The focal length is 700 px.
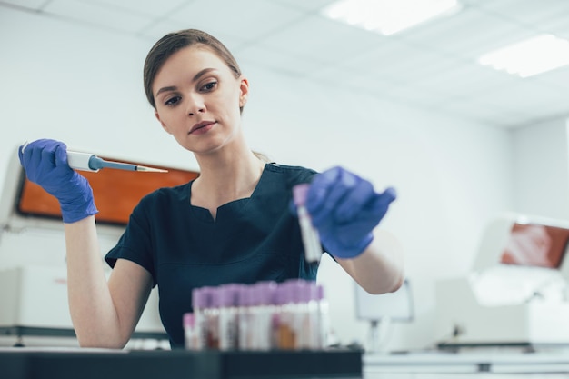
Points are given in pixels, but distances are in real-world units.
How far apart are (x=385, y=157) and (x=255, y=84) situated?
1.17m

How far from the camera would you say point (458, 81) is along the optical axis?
4.86m

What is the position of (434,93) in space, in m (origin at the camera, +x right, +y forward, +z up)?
(1.09, 5.09, 0.70)

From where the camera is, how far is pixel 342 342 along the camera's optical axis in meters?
4.50

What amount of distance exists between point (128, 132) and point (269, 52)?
102 cm

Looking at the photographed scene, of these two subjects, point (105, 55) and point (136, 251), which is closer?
point (136, 251)

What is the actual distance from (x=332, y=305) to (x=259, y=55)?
1675 mm

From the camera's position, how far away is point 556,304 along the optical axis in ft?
12.9

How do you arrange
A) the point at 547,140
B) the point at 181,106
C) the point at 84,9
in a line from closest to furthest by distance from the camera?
the point at 181,106
the point at 84,9
the point at 547,140

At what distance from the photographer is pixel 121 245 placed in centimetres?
130

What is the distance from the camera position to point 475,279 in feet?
14.7

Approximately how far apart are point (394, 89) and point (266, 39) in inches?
49.7

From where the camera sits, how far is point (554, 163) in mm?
5641

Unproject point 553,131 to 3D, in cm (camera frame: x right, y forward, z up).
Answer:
(219, 570, 47)

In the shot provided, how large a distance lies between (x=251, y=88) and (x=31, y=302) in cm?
237

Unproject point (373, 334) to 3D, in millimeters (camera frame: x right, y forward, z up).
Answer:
(536, 4234, -880)

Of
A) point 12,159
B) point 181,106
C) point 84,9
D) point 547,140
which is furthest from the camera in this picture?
point 547,140

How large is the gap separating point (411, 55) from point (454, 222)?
1565 mm

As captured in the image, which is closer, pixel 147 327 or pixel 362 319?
pixel 147 327

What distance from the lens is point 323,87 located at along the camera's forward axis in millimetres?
4879

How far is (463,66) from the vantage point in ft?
15.0

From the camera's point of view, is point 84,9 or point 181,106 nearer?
point 181,106

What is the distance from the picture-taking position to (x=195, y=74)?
1228 millimetres
